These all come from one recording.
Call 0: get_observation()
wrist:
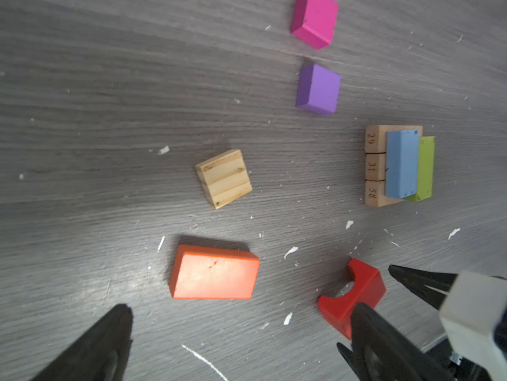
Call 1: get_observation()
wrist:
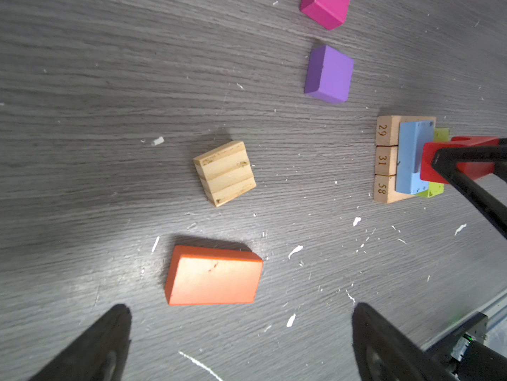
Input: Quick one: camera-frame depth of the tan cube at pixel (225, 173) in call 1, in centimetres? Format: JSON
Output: {"value_cm": 14.2}
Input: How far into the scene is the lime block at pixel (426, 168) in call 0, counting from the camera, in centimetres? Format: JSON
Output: {"value_cm": 24.1}
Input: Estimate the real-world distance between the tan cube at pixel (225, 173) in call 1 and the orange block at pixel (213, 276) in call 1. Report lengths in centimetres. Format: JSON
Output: {"value_cm": 6.1}
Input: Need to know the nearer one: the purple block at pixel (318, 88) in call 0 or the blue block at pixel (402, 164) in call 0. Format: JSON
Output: {"value": "purple block"}
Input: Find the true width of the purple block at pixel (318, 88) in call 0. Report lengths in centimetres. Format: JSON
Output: {"value_cm": 3.4}
